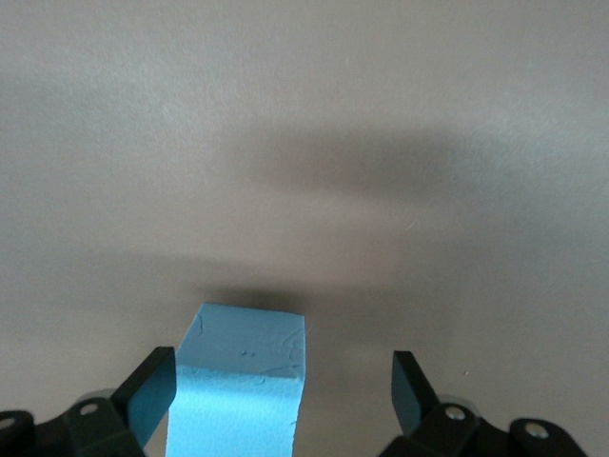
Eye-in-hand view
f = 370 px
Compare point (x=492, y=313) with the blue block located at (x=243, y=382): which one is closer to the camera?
The blue block located at (x=243, y=382).
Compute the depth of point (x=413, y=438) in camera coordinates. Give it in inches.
3.6 in.
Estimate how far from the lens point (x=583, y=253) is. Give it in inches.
8.2 in.
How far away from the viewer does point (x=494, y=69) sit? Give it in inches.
7.2 in.
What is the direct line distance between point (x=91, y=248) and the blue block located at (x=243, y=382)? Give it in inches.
4.6 in.
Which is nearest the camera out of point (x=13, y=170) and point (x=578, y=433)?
Point (x=13, y=170).
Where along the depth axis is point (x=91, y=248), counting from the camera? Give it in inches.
7.9 in.
